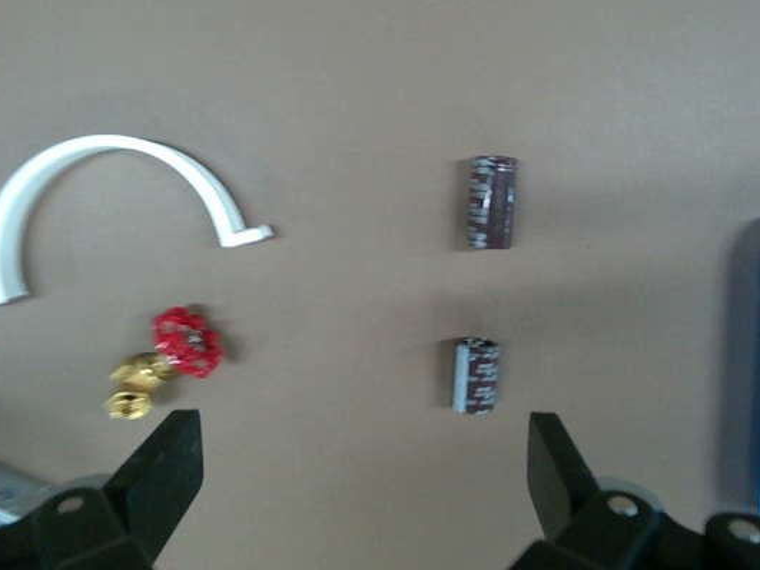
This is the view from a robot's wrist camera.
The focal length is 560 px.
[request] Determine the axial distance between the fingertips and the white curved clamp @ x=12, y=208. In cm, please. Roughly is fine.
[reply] 20
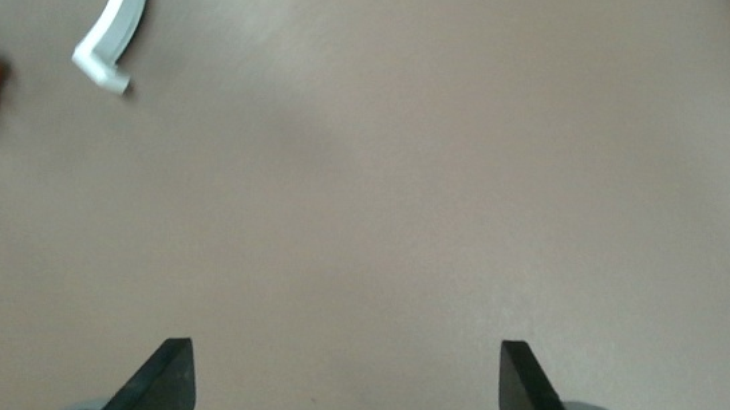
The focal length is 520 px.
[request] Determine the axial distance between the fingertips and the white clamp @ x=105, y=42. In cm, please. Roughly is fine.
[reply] 15
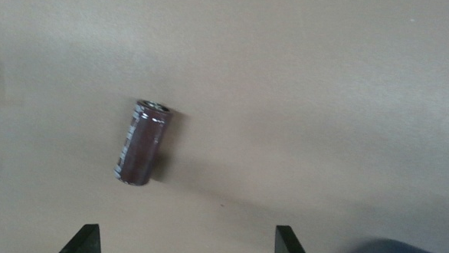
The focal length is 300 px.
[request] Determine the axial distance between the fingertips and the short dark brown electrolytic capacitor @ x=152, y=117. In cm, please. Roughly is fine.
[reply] 5
